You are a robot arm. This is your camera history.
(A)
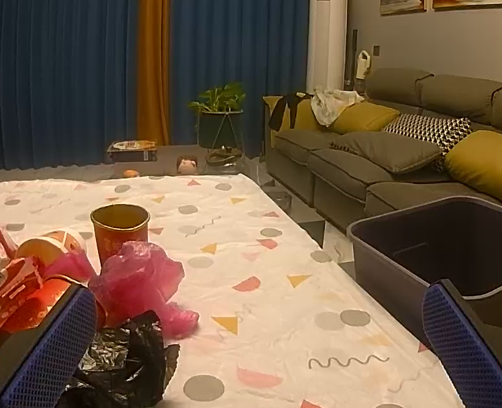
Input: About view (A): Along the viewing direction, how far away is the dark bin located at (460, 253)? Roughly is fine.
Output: Somewhere near 2 feet.
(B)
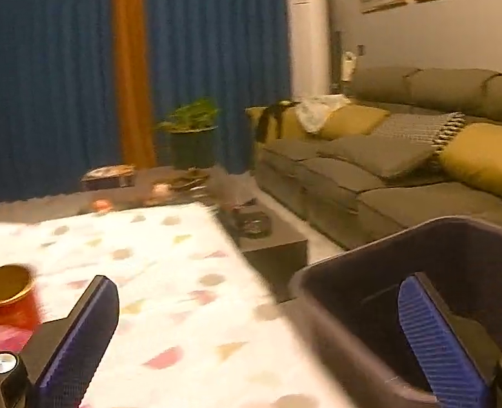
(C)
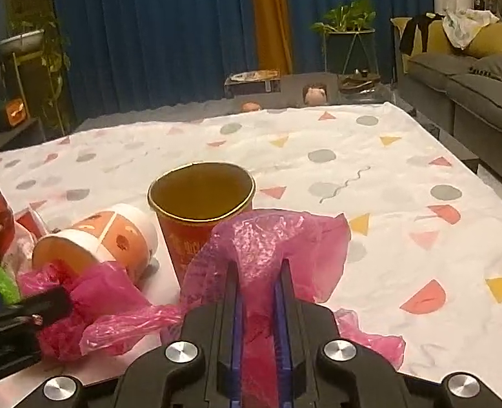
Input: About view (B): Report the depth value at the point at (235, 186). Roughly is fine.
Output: I'd say 6 feet.
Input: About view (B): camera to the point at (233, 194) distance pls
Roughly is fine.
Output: The depth is 5 feet.
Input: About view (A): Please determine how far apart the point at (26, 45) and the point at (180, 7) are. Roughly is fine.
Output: I get 5 feet.
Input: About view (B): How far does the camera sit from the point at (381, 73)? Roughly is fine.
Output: The point at (381, 73) sits about 9 feet away.
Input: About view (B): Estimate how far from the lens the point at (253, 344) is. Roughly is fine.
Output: The depth is 1 foot.
